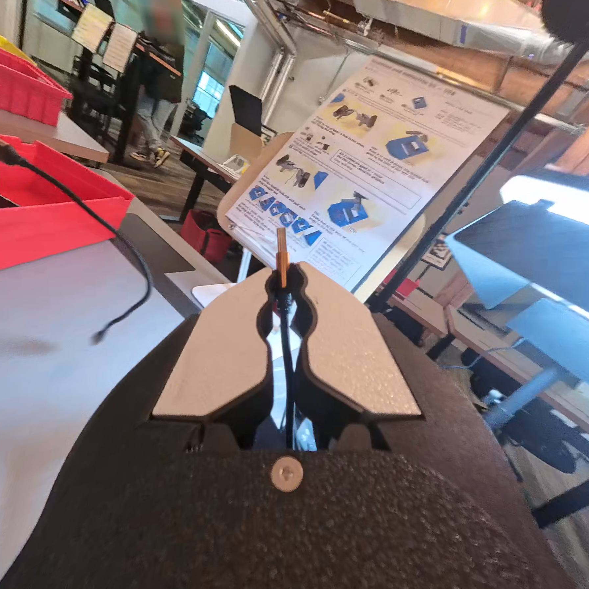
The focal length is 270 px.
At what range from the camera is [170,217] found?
8.330 feet

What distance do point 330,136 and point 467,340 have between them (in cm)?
134.8

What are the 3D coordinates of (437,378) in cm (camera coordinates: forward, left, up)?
(7.4, -3.8, -2.3)

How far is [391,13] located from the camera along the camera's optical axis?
8.411ft

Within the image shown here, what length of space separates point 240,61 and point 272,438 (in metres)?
5.720

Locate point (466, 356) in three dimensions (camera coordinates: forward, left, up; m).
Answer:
(1.540, -0.966, -0.345)

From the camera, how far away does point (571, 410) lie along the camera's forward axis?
4.276ft

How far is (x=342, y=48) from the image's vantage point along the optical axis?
4.201 meters

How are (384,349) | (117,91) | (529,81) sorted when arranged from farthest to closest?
(529,81) → (117,91) → (384,349)

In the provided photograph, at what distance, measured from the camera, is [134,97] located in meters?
2.731

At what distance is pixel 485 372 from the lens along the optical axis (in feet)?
5.134

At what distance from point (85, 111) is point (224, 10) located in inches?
125.29

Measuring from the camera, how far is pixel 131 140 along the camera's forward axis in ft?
11.416

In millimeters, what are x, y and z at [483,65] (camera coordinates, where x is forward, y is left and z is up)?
(3432, -2437, 2965)

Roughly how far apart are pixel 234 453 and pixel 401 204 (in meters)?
0.457

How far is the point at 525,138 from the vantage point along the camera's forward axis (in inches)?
168.28

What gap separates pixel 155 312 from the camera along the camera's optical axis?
0.442 m

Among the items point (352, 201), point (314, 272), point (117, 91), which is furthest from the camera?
point (117, 91)

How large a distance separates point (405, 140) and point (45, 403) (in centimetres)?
61.4

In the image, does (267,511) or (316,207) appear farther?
(316,207)

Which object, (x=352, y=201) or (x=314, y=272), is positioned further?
(x=352, y=201)

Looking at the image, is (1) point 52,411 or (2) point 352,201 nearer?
(1) point 52,411

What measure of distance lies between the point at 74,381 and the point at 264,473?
1.140 ft
